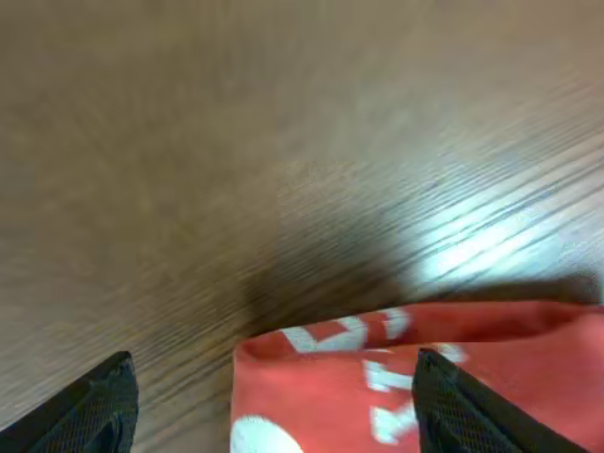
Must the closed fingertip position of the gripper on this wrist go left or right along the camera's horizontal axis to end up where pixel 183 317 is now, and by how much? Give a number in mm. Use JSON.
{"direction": "left", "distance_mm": 41}

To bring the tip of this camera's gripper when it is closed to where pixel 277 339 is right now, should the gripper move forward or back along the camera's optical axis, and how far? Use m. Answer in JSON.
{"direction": "forward", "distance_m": 0.071}

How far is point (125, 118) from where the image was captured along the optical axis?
0.496 ft

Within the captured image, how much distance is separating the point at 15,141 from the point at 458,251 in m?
0.196

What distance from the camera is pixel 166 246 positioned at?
6.21 inches

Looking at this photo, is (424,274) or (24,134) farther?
(424,274)

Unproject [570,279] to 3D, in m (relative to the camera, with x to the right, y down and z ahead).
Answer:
(0.148, 0.030, 0.233)

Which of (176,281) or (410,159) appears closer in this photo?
(176,281)

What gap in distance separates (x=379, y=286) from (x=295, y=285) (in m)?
0.041

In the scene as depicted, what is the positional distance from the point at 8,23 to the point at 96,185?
63mm

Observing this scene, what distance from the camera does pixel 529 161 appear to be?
8.70 inches

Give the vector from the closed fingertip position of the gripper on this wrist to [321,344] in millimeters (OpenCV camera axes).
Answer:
(14, 15, 76)

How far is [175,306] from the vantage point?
159 millimetres

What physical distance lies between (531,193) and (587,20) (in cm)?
10.3

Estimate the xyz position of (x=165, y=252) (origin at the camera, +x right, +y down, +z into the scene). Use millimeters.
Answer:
(-54, 10, 158)

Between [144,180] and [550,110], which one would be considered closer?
[144,180]

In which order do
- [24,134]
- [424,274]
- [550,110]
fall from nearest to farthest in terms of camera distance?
1. [24,134]
2. [424,274]
3. [550,110]

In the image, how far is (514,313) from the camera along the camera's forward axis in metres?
0.199

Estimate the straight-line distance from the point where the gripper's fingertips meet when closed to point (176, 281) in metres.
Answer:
0.079

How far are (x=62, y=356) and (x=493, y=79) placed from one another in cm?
23.2

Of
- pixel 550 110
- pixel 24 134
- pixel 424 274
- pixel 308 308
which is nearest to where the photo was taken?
pixel 24 134

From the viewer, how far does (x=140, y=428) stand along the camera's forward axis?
156 millimetres

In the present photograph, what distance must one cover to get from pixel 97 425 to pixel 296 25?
16.2 cm

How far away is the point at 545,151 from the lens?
8.85 inches

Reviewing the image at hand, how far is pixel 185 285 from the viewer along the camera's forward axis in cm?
16.1

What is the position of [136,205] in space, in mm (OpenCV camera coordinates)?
(-64, -8, 153)

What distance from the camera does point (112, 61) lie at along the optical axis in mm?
149
